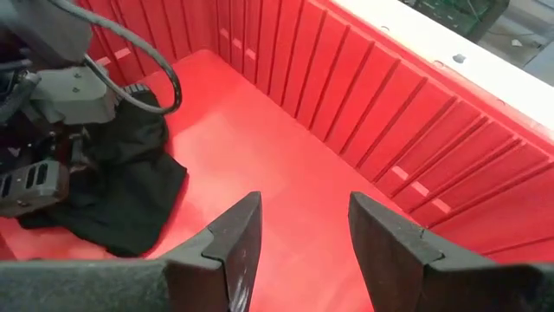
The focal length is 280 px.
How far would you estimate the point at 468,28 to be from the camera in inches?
77.38

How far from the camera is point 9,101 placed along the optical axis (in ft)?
0.740

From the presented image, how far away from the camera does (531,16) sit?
7.292 ft

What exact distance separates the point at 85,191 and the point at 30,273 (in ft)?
1.157

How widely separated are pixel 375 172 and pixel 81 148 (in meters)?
0.355

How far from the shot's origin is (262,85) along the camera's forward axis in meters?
0.473

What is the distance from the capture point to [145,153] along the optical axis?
365mm

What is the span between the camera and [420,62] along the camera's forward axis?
26.5cm

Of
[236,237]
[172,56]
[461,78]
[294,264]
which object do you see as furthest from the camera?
[172,56]

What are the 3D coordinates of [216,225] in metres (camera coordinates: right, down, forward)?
(-0.016, 0.018, 0.075)

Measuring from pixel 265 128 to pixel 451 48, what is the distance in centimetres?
52.3

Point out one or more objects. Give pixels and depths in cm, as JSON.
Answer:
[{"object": "black garment", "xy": [121, 187], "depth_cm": 34.3}]

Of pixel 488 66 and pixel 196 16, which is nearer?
pixel 196 16

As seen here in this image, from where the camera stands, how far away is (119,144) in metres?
0.352

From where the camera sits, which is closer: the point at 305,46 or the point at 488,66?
the point at 305,46

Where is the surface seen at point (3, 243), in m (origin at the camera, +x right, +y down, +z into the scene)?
(-0.311, 0.098, 0.316)

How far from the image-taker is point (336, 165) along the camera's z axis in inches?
16.85

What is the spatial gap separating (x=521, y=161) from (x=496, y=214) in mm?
72
